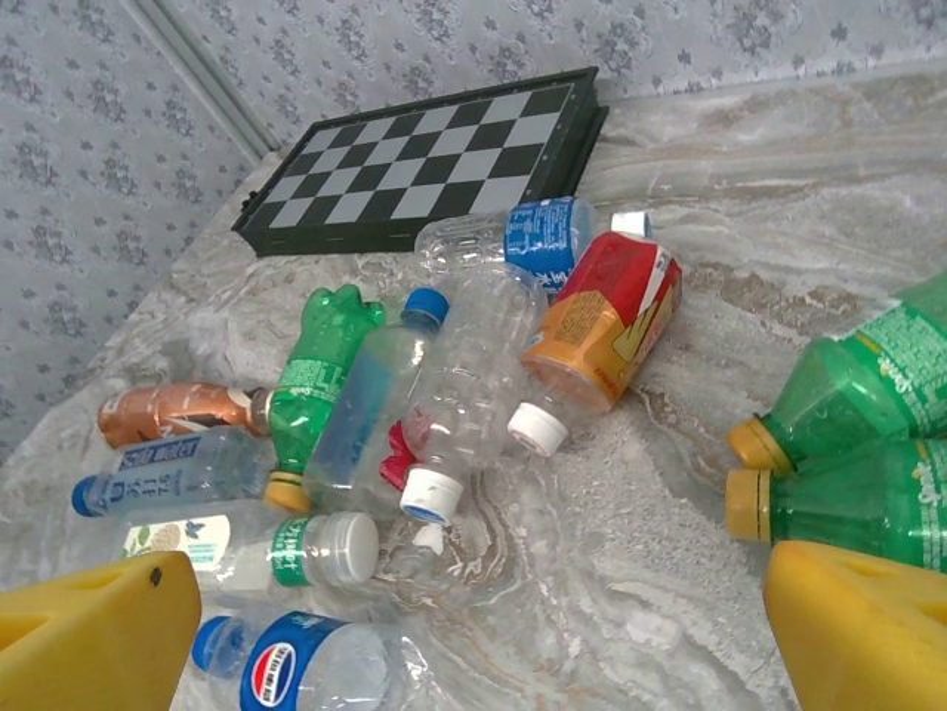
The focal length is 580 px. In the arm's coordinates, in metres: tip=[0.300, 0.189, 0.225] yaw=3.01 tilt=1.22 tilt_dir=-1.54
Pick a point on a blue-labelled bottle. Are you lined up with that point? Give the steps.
Blue-labelled bottle: at (304, 674)
Where the gripper would land if lowered straight down: below the picture
Offset right in the picture ≈ -0.148 m
Offset up in the picture ≈ 0.032 m
Picture right, in the arm's axes = (cos(yaw), sin(yaw)) = (cos(3.01), sin(3.01)) = (-0.991, 0.131)
Picture up, in the arm's axes = (-sin(yaw), cos(yaw)) = (-0.131, -0.991)
Move = offset right × picture right + offset up × picture up = -0.148 × (-0.991, 0.131) + 0.032 × (-0.131, -0.991) = (0.142, -0.051) m
Target = tip + move = (0.300, 0.189) + (0.142, -0.051) = (0.442, 0.138) m
Distance to move = √(0.142² + (-0.051)²) = 0.151 m
Lined up (within 0.02 m)? 0.151 ≥ 0.02, so no
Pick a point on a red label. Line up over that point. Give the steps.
Red label: at (600, 319)
Where the gripper would land if lowered straight down: below the picture
Offset right in the picture ≈ 0.012 m
Offset up in the picture ≈ 0.186 m
Picture right, in the arm's axes = (cos(yaw), sin(yaw)) = (cos(3.01), sin(3.01)) = (-0.991, 0.131)
Picture up, in the arm's axes = (-sin(yaw), cos(yaw)) = (-0.131, -0.991)
Move = offset right × picture right + offset up × picture up = 0.012 × (-0.991, 0.131) + 0.186 × (-0.131, -0.991) = (-0.036, -0.183) m
Target = tip + move = (0.300, 0.189) + (-0.036, -0.183) = (0.264, 0.006) m
Distance to move = √((-0.036)² + (-0.183)²) = 0.187 m
Already lined up (within 0.02 m)? 0.187 ≥ 0.02, so no
